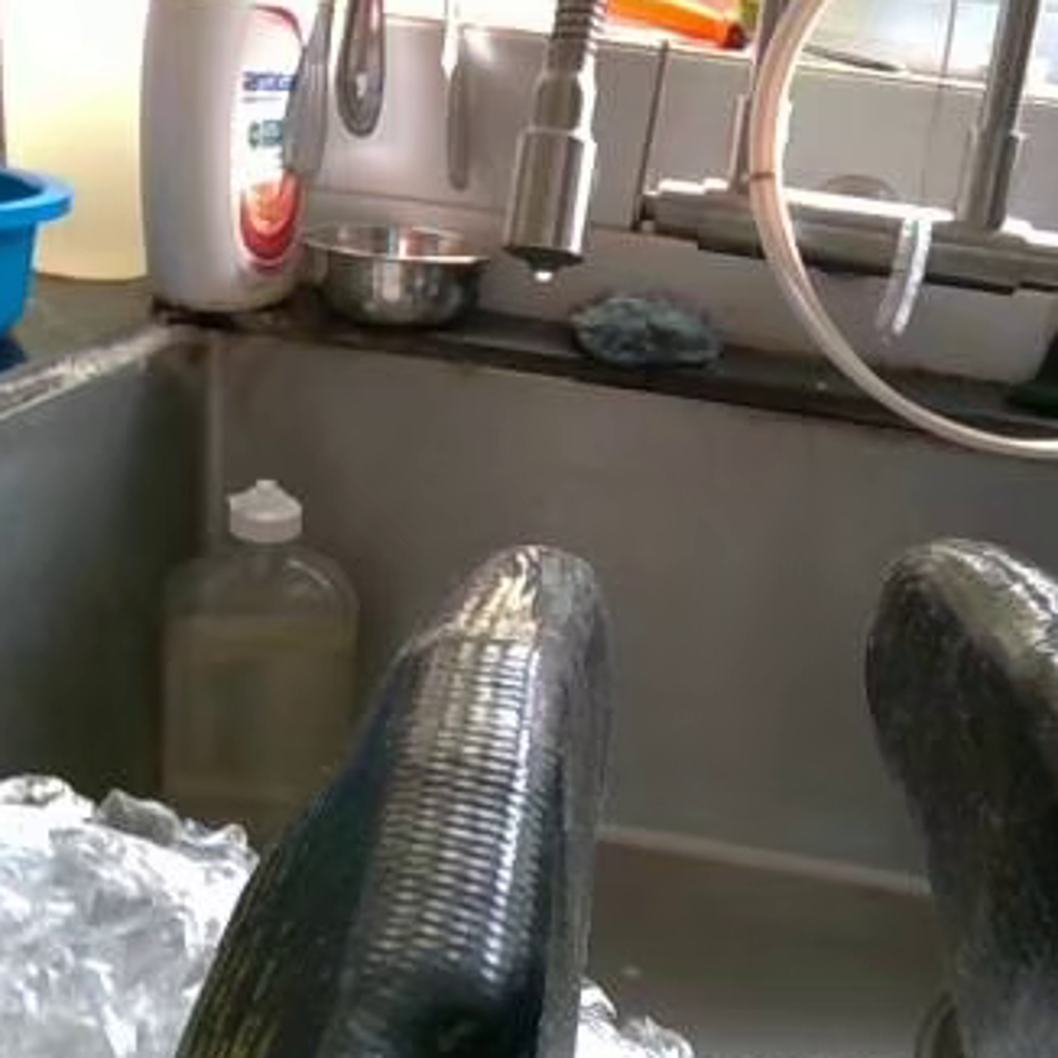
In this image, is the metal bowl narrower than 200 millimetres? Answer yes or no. Yes.
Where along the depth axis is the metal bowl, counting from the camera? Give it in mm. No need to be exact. 569 millimetres, roughly.
